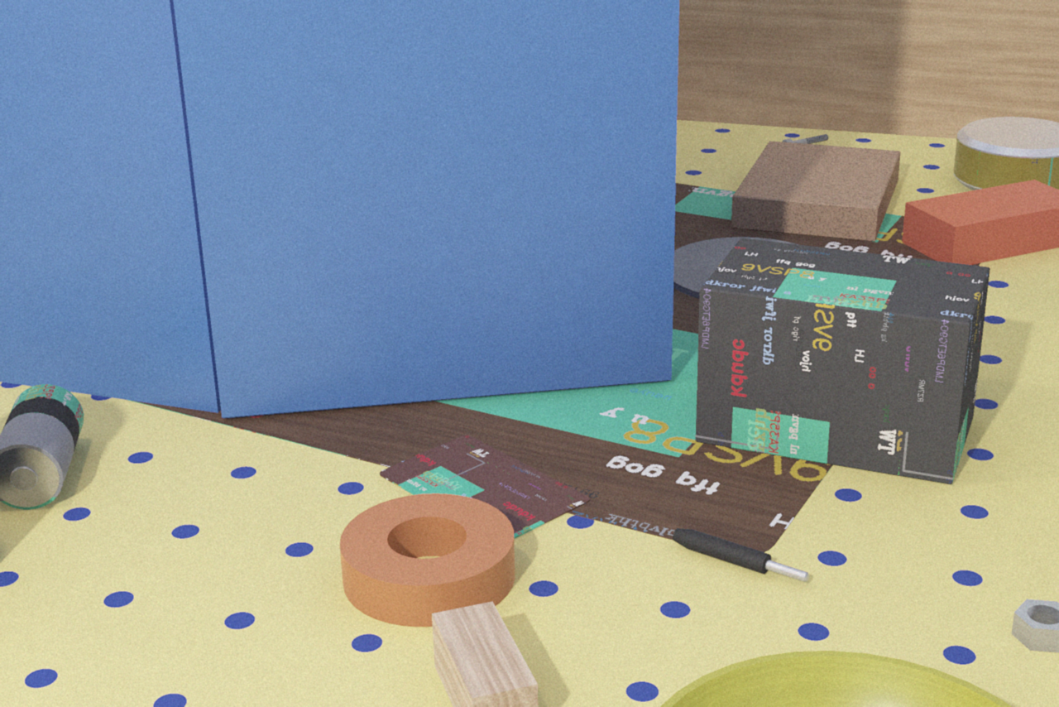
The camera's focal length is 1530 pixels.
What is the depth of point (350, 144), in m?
0.703
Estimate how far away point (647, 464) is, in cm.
70.5
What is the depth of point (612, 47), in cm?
70.3
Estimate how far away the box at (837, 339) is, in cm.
72.9
